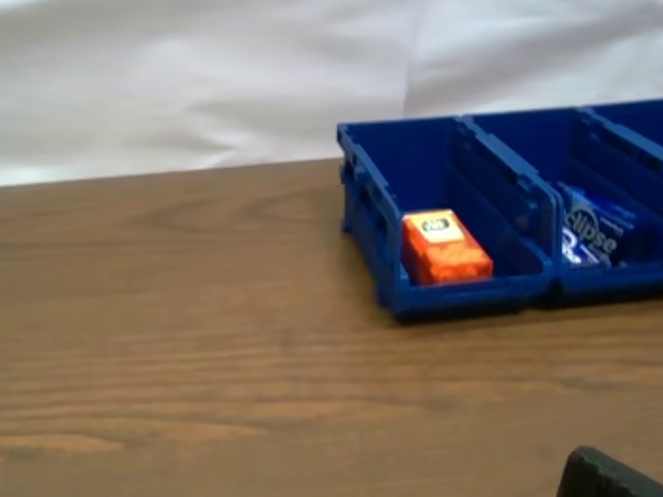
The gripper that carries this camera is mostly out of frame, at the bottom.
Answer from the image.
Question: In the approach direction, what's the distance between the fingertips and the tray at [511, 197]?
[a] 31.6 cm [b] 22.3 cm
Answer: a

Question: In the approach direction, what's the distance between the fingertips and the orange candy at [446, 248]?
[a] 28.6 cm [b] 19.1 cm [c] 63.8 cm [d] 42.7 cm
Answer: a

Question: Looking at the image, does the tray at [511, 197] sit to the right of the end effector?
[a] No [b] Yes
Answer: b

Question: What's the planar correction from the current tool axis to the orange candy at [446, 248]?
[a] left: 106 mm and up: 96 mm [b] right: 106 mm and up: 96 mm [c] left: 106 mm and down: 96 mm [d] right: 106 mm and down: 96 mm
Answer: d

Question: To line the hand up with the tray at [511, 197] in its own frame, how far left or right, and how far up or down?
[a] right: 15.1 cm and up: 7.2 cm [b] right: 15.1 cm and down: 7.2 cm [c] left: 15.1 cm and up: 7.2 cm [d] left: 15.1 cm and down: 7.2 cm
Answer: b

